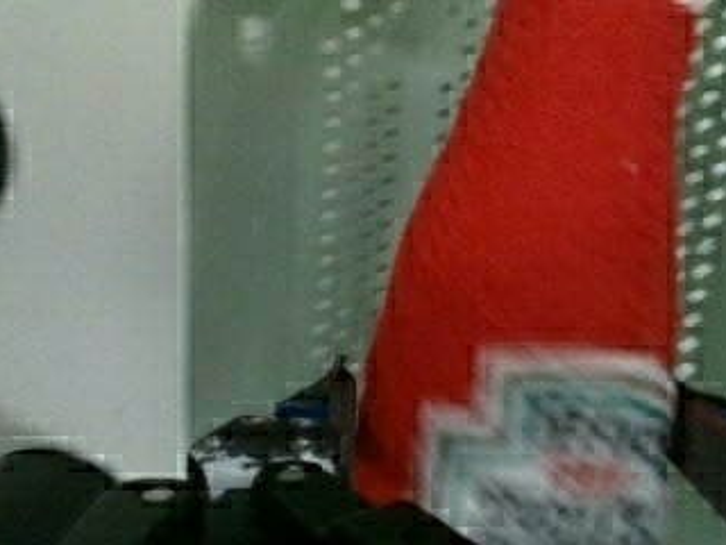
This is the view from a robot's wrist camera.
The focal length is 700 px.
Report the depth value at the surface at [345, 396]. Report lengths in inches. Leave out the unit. 6
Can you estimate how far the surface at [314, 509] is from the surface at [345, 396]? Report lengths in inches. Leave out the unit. 2
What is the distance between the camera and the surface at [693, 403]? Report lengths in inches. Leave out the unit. 6
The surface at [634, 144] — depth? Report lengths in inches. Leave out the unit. 6
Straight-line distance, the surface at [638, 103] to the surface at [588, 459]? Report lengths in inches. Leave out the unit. 3
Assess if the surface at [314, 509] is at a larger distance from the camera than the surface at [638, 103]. no
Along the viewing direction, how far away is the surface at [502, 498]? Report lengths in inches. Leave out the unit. 6
